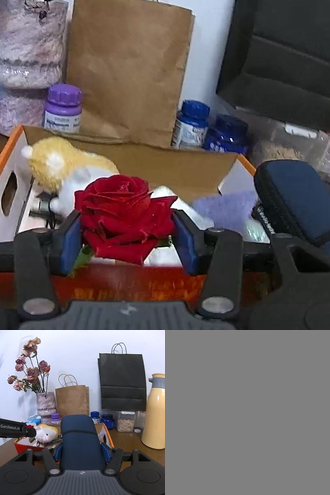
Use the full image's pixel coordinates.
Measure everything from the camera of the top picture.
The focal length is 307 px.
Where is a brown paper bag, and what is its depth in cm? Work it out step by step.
Pixel: (127, 73)
Endpoints: (67, 64), (184, 78)
Span in pixels = √((184 − 67)² + (78 − 64)²) = 118 px
Real span ≈ 20.8 cm
Distance = focal length × real span / span in pixels = 307 × 20.8 / 118 = 54.1 cm
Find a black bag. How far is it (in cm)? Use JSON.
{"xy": [299, 40], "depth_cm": 44.0}
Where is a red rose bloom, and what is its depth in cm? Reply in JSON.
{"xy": [123, 208], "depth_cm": 13.4}
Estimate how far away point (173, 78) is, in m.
0.514
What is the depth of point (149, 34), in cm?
47.9
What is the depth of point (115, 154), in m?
0.431
